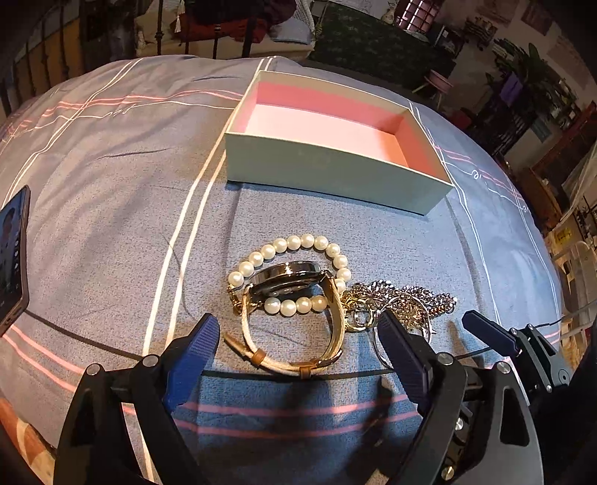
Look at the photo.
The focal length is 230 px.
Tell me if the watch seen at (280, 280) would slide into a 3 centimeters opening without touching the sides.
no

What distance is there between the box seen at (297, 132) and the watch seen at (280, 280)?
approx. 18.6 centimeters

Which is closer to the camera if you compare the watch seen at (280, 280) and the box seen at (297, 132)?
the watch

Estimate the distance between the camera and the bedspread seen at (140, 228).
approx. 13.9 centimeters

